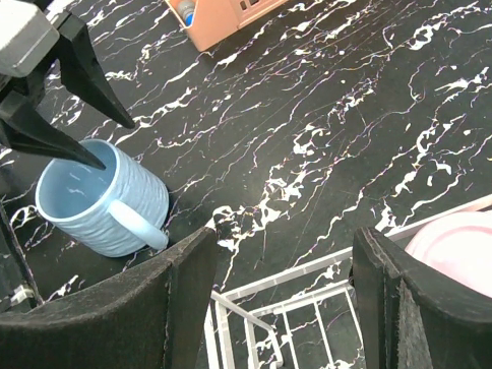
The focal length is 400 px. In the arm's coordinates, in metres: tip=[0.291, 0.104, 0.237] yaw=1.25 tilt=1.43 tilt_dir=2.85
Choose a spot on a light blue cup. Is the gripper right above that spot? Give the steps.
Light blue cup: at (113, 207)
Where the gripper would land: (352, 342)
Error right in the picture ≈ -0.201 m
Error up in the picture ≈ 0.113 m
Picture right, in the arm's axes = (cos(yaw), sin(yaw)) = (cos(1.25), sin(1.25)) = (0.315, 0.949)
Picture up, in the arm's axes = (-sin(yaw), cos(yaw)) = (-0.949, 0.315)
Move = error right × picture right + error up × picture up = -0.201 × (0.315, 0.949) + 0.113 × (-0.949, 0.315) = (-0.171, -0.155) m
Goal = tip + move = (0.291, 0.104) + (-0.171, -0.155) = (0.120, -0.051) m
Length of the move = √((-0.171)² + (-0.155)²) = 0.231 m
Lined up (within 0.02 m)? 0.231 ≥ 0.02, so no
